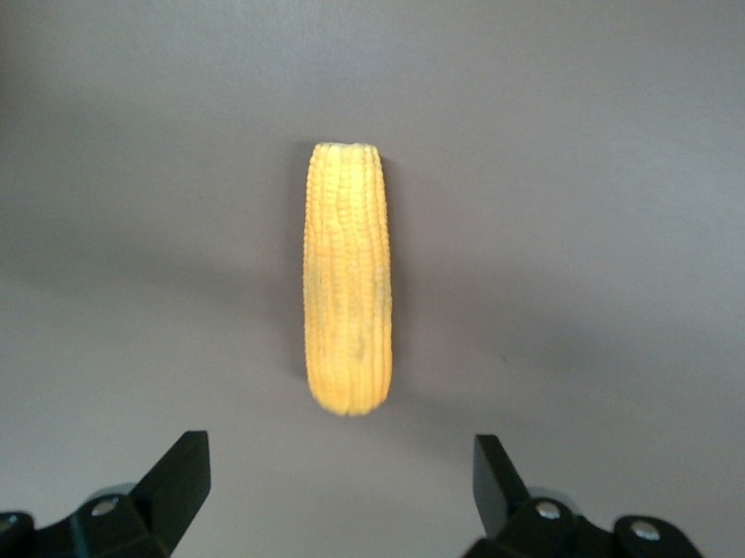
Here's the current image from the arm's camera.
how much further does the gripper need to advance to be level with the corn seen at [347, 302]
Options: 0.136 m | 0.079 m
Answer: 0.079 m
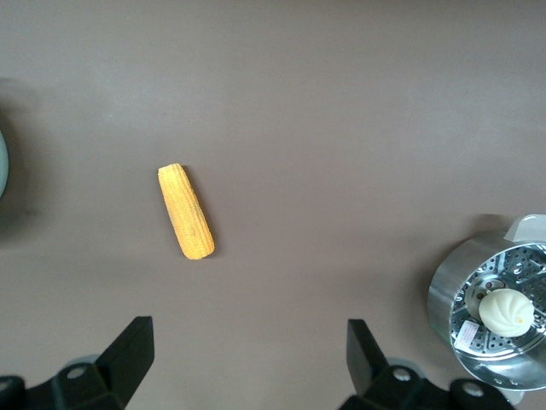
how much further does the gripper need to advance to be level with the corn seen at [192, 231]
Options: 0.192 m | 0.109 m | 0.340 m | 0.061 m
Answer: 0.340 m
